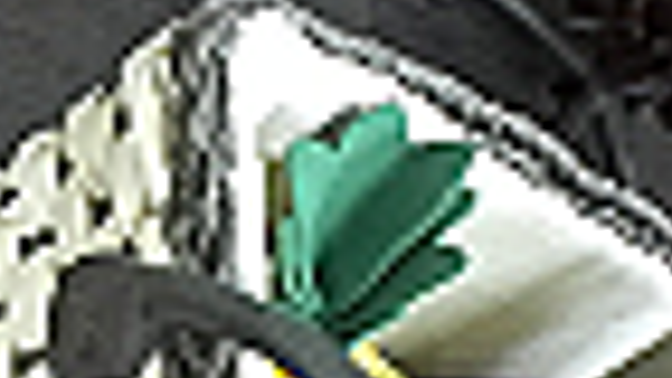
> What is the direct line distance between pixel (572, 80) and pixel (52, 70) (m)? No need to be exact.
1.0 m
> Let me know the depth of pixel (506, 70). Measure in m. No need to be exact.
1.6 m
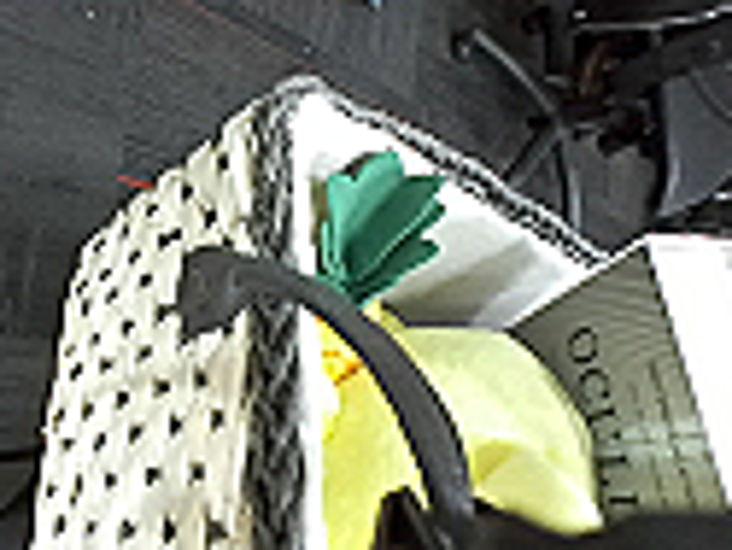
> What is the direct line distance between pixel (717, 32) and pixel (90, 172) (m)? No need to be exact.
1.1 m
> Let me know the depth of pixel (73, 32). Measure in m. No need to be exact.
0.7 m
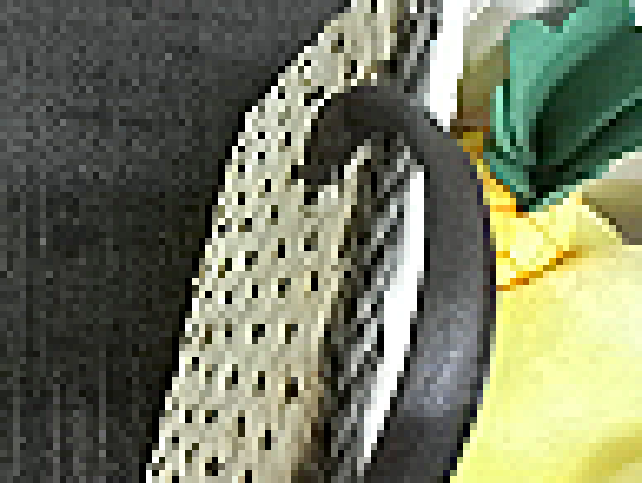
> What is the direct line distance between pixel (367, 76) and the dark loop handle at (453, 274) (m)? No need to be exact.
0.1 m
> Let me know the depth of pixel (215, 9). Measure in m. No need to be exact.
0.3 m
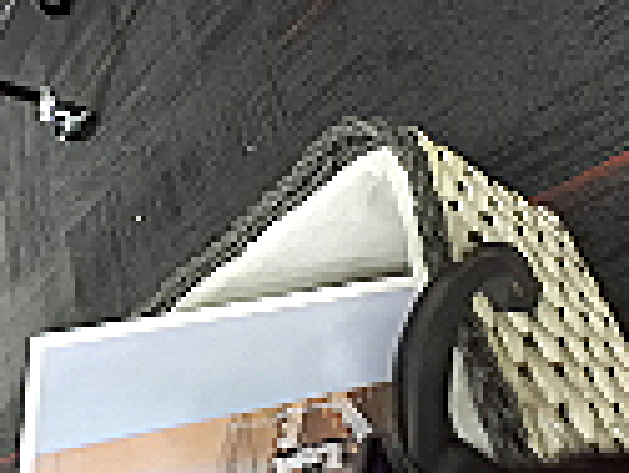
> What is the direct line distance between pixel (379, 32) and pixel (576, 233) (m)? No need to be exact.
0.3 m
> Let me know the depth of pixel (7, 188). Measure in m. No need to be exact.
1.2 m
